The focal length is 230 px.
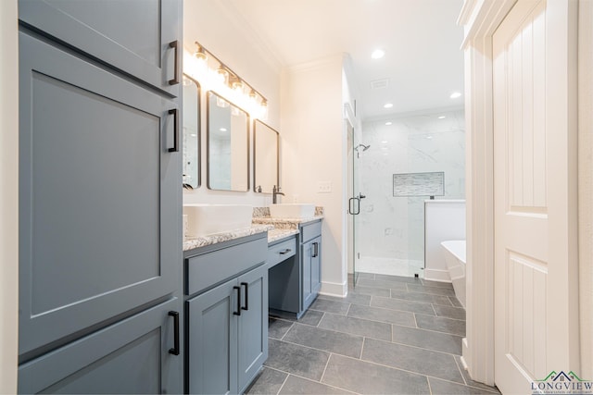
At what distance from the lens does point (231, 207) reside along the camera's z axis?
1.22 m

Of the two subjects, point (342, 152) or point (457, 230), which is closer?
point (342, 152)

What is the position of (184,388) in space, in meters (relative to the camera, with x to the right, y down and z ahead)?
(-0.42, 0.71, 0.85)

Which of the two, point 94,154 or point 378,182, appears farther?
point 378,182

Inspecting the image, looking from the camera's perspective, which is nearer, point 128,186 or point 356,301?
point 128,186

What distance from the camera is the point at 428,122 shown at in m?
4.07

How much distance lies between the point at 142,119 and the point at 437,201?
3384 mm

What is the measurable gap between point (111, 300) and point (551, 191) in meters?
1.36

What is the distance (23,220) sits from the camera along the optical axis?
46cm

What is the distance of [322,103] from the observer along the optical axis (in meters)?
2.64

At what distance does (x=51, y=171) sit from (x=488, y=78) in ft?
6.33

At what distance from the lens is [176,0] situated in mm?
830

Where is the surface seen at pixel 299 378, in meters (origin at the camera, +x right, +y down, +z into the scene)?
(0.02, 1.07, 1.35)

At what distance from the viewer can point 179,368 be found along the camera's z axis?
2.64 ft

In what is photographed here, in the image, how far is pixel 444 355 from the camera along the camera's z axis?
1548mm

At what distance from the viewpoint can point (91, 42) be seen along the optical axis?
0.58 m

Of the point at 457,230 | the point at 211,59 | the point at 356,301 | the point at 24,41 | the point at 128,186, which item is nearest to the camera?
the point at 24,41

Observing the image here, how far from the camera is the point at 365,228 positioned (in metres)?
4.41

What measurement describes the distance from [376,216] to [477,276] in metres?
3.09

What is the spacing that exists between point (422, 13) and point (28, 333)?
290 centimetres

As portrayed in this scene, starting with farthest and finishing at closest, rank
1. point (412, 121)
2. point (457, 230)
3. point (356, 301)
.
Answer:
point (412, 121)
point (457, 230)
point (356, 301)

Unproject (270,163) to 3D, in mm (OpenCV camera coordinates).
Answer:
(-304, -394, 2633)

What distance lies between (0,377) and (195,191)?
1.37 meters
